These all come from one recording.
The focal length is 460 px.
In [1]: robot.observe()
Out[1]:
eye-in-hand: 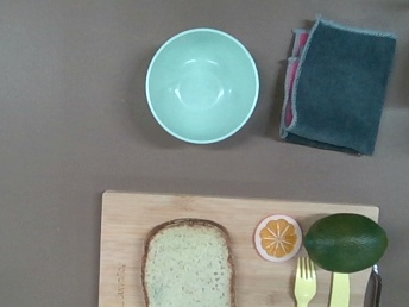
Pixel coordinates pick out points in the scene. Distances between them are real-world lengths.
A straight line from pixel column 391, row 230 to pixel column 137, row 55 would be 0.374 m long.
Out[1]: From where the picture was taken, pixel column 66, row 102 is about 0.537 m away.
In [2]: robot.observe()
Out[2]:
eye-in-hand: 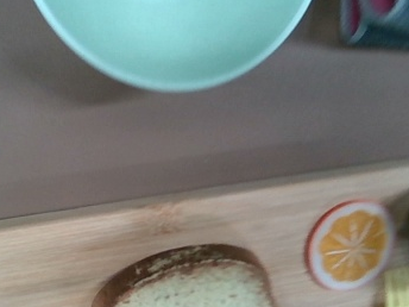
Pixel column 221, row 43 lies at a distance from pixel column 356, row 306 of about 0.195 m.
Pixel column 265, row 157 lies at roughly 0.268 m from the camera.
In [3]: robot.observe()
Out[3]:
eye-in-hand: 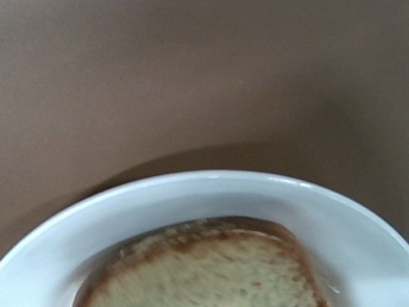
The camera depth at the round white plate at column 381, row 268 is 0.198 m.
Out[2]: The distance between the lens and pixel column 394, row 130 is 0.289 m.
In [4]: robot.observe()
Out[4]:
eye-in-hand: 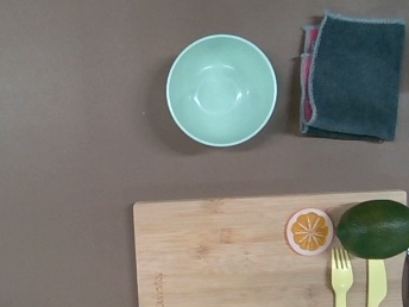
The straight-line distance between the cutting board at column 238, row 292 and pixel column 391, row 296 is 0.190 m.
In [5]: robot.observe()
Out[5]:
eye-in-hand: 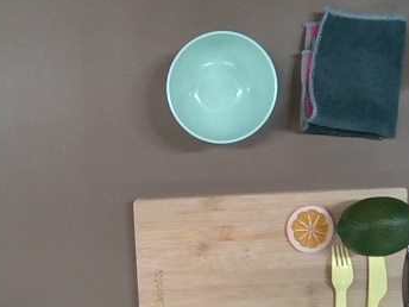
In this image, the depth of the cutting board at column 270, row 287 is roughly 0.564 m.
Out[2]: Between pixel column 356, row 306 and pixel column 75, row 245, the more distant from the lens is pixel column 356, row 306.
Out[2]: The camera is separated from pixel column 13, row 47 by 0.214 m.
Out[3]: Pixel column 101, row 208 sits 0.175 m from the camera.
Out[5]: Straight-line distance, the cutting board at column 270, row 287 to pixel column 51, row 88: 0.360 m.
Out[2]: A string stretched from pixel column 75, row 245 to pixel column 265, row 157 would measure 0.117 m.
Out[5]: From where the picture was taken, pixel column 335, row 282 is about 0.562 m away.
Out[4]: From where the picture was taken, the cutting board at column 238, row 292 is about 0.561 m away.
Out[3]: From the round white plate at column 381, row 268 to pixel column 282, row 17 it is 0.111 m.
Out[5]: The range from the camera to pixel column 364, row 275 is 0.571 m.
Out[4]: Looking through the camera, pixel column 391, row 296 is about 0.577 m away.
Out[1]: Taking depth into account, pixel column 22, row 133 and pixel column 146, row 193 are 0.165 m apart.
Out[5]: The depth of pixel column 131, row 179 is 0.558 m.
